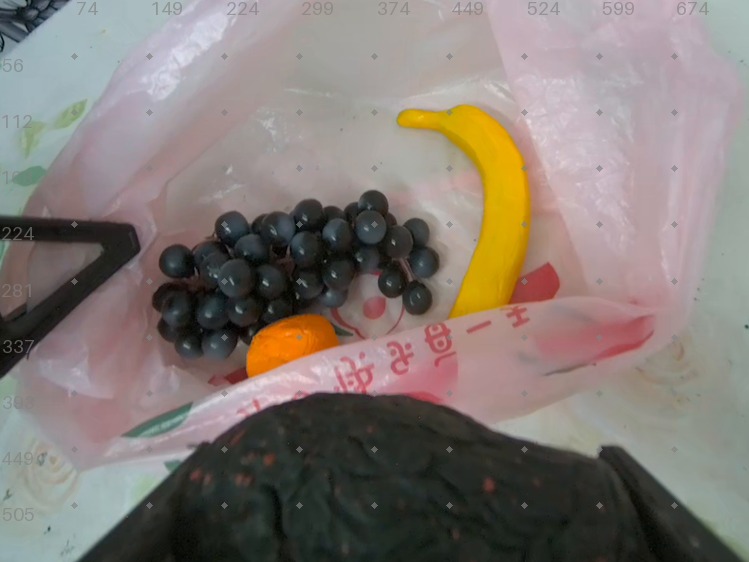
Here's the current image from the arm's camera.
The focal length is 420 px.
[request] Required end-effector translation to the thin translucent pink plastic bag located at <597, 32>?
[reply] Right: 95 mm; up: 78 mm; forward: 160 mm
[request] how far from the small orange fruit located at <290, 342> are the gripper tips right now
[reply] 132 mm
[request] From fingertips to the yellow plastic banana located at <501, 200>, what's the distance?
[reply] 177 mm
